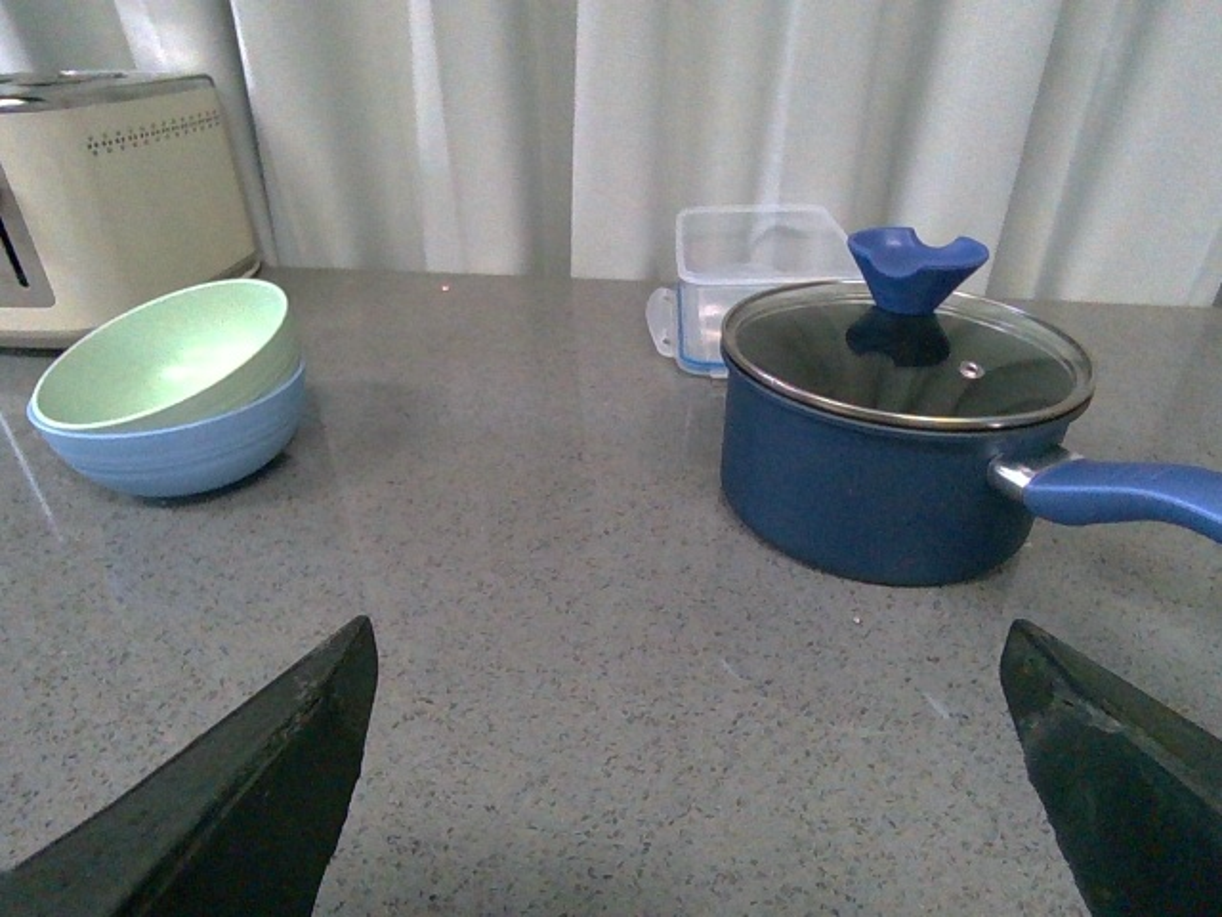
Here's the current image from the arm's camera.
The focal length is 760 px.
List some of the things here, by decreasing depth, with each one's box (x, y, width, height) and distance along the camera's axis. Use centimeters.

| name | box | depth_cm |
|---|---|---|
| clear plastic container | [647, 204, 214, 174] | 70.5 |
| light green bowl | [29, 279, 271, 155] | 44.8 |
| light blue bowl | [27, 361, 279, 136] | 37.0 |
| blue pot with lid | [722, 227, 500, 359] | 29.5 |

